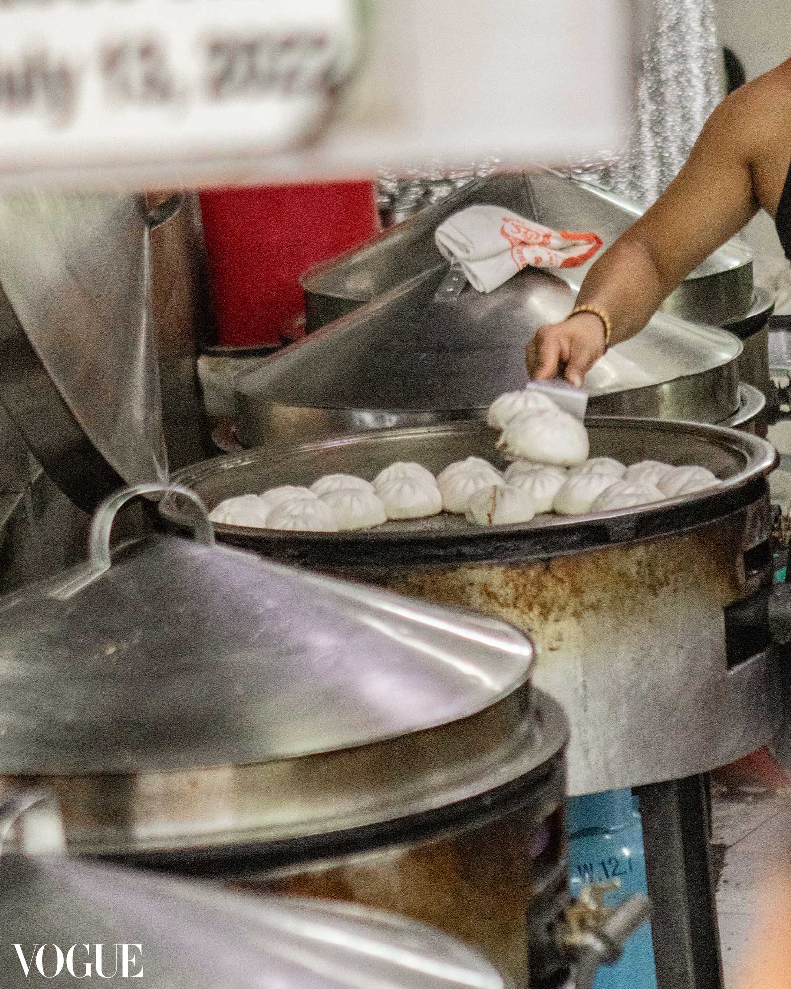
| real length of the tray of steamed buns | 0.55 metres |
| real length of the stainless steel pot at (580, 586) | 0.59 metres |
| real length of the white steamed bun at (546, 439) | 0.10 metres |
| real length of the folded white cloth | 0.21 metres |
